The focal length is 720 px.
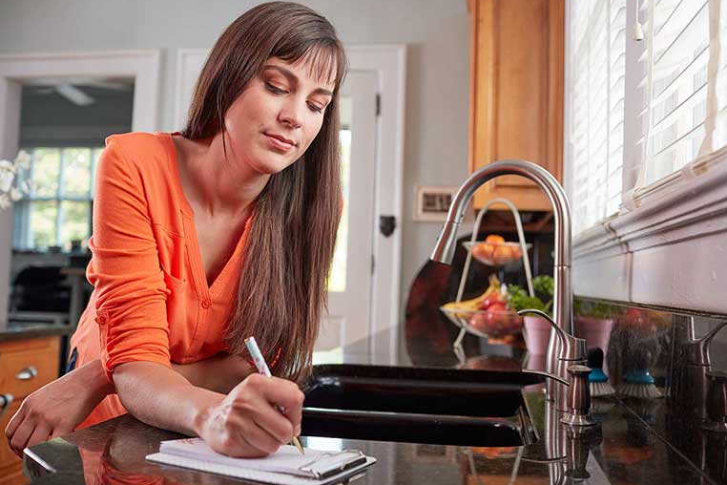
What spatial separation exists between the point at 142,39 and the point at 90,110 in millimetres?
5126

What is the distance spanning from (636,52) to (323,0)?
9.34 feet

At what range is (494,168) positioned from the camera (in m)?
1.16

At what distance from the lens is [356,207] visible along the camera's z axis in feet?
12.1

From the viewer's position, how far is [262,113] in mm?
1048

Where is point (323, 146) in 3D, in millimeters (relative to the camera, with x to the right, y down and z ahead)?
(-71, -173, 1300)

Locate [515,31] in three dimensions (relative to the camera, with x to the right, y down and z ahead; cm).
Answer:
(63, -87, 296)

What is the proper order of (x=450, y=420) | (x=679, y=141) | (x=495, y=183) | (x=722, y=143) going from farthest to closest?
(x=495, y=183) > (x=450, y=420) > (x=679, y=141) > (x=722, y=143)

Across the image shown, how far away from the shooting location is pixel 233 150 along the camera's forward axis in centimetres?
113

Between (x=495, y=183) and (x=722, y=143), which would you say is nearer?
(x=722, y=143)

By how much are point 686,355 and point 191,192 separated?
0.77m

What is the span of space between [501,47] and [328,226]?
194cm

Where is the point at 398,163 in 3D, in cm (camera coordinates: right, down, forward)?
(18, -40, 366)

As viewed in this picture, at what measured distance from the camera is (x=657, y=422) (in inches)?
37.3

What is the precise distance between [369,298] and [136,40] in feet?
6.40

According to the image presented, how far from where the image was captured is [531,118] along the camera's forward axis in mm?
2928

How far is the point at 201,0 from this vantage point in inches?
157

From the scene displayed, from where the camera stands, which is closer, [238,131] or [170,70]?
[238,131]

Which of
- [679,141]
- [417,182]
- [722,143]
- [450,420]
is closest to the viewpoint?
[722,143]

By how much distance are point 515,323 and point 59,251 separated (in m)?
7.35

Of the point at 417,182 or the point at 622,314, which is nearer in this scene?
the point at 622,314

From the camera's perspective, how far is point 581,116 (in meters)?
2.15

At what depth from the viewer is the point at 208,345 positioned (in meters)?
1.18
